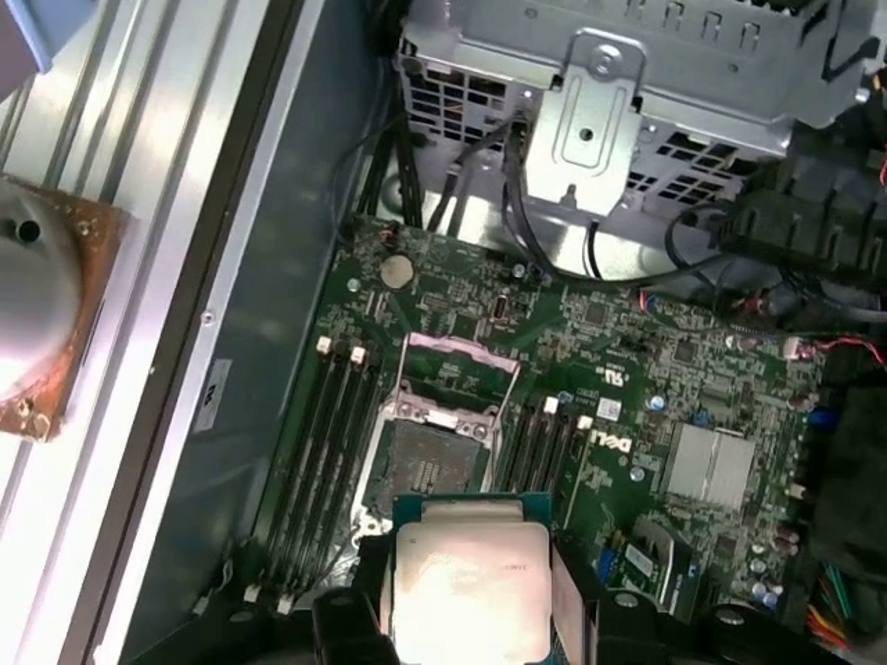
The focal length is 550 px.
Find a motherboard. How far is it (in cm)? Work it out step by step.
Position in the image: (463, 370)
Edge pixels: (293, 394), (790, 528)
Apparent span = √((790 − 293)² + (528 − 394)²) = 515 px
Real span ≈ 30.6 cm
Distance = focal length × real span ÷ apparent span = 550 × 30.6 ÷ 515 = 32.7 cm
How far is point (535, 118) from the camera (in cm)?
26.4
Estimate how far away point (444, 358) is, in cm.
33.2
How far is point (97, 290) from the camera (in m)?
0.35
